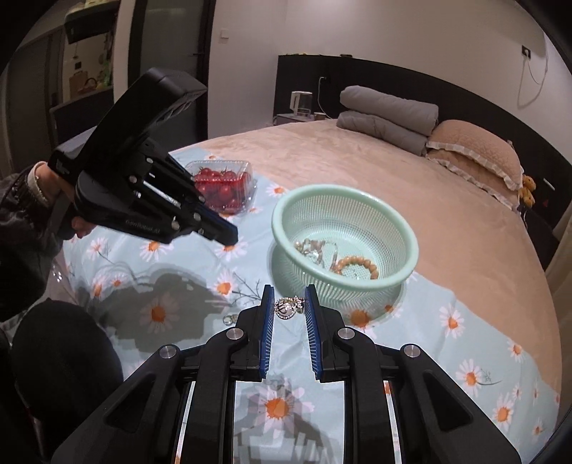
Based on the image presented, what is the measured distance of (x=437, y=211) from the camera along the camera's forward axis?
0.51 m

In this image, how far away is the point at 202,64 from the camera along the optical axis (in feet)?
4.30

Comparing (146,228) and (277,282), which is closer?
(146,228)

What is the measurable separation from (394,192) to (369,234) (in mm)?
275

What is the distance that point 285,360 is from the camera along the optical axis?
0.21 m

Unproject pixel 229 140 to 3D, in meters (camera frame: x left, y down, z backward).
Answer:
(0.230, -0.392, -0.816)

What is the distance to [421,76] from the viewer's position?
3.502 feet

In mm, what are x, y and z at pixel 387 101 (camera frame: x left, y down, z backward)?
(-612, -816, -1044)

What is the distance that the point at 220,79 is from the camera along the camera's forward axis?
153.0 centimetres

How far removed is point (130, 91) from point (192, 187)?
0.12 metres

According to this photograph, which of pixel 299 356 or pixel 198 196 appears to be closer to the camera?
pixel 198 196

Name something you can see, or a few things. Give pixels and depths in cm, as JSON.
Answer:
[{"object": "small sparkly silver pendant", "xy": [288, 308], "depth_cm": 12.3}]

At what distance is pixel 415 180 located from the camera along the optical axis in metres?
0.69

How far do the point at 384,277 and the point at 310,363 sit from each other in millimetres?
178

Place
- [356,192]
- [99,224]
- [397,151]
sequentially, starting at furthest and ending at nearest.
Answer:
[397,151], [356,192], [99,224]

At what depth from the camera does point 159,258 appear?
0.991ft

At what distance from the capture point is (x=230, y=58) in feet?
4.77

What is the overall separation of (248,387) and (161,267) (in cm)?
21.1
